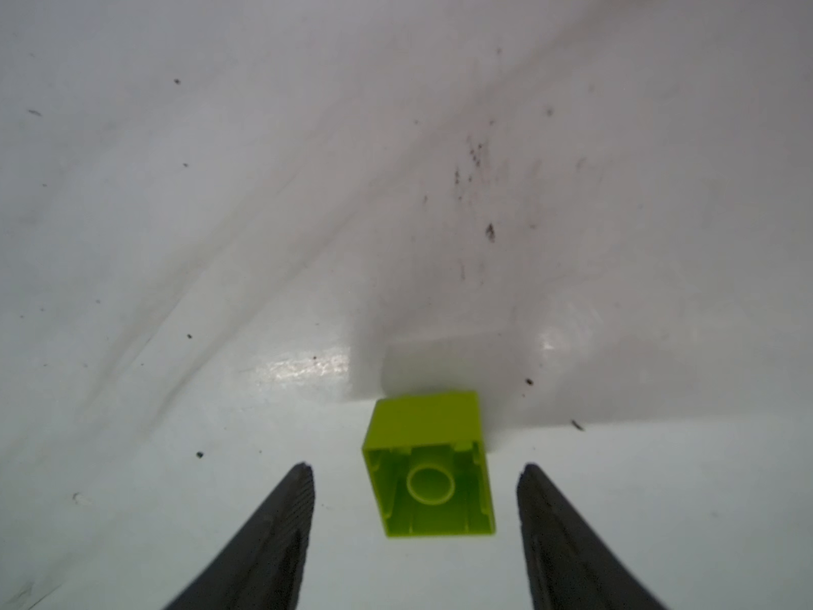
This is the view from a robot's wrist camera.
wrist cam up-down from the gripper axis to the lime-green plastic cube at (423, 441) ... up 15 mm
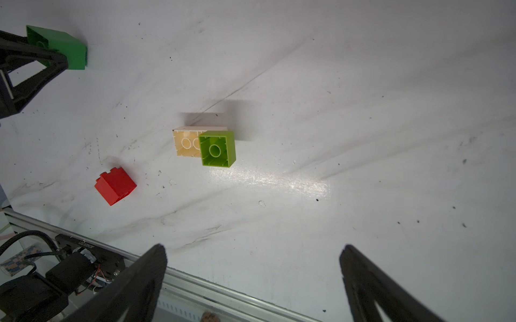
wrist cam up-down from the gripper axis to the lime-green plastic cube at (215, 141) ... up 16 mm
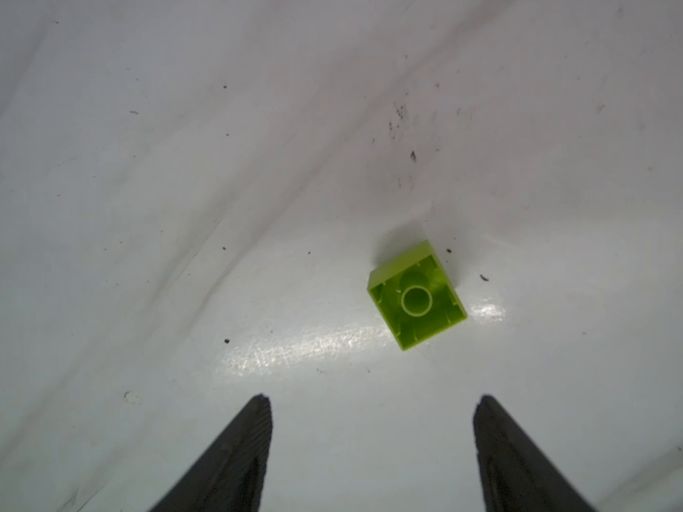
wrist cam up-down from the gripper axis to the lime-green plastic cube at (412, 292) ... up 2 mm
